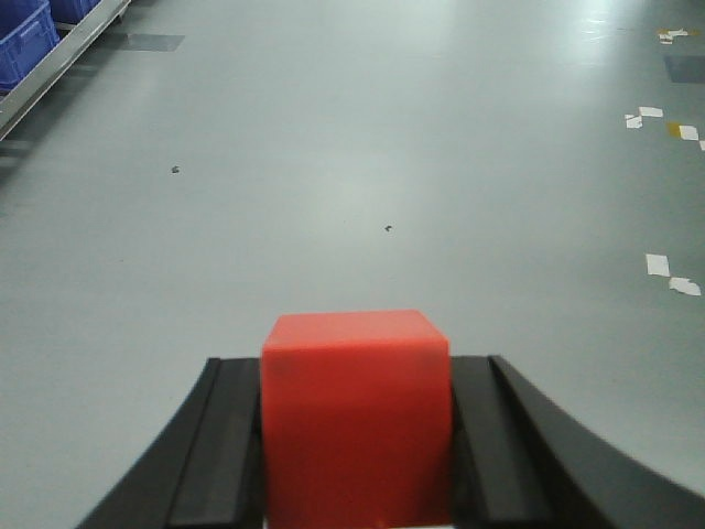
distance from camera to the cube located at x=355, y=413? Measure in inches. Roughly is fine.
Roughly 4in.
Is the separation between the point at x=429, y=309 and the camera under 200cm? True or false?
True
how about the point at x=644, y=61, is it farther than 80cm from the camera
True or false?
True
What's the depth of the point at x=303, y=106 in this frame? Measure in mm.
I'd say 1870mm.
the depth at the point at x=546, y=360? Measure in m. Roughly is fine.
I'd estimate 1.20m.
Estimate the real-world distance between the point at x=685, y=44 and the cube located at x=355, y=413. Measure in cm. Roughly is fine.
Looks like 216cm.
